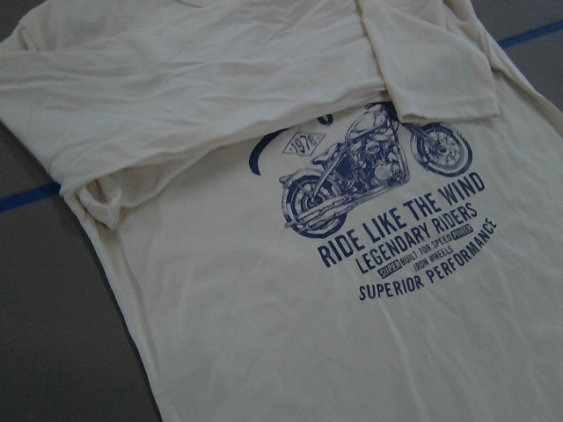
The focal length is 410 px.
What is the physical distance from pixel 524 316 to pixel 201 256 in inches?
9.73

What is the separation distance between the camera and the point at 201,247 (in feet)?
0.914

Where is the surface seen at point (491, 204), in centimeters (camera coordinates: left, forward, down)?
(-17.5, 34.3, -0.8)

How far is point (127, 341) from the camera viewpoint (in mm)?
254

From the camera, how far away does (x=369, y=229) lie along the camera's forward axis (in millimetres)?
320

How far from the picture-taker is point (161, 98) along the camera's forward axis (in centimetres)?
30.7

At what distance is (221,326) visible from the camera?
0.875 feet

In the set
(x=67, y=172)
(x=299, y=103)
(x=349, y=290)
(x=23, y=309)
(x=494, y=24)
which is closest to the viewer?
(x=23, y=309)

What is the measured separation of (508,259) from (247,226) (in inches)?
8.29

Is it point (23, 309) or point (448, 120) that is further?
point (448, 120)

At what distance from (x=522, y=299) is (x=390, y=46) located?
0.240 metres

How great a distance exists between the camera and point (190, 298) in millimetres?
268

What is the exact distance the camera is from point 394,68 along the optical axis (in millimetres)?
359

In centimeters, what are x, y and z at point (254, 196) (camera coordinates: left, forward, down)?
(2.0, 30.1, -1.3)

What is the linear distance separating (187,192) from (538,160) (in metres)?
0.302

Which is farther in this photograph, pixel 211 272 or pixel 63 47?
pixel 63 47

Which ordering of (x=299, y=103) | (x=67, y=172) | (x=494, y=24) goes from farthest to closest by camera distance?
(x=494, y=24), (x=299, y=103), (x=67, y=172)

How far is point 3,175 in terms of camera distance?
0.270 m

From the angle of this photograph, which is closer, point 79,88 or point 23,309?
point 23,309

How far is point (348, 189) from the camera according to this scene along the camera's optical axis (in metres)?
0.324

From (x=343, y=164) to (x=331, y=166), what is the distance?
0.011 metres

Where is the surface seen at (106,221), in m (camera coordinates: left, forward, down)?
(0.116, 0.271, 0.006)

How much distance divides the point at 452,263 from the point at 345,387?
0.130 meters
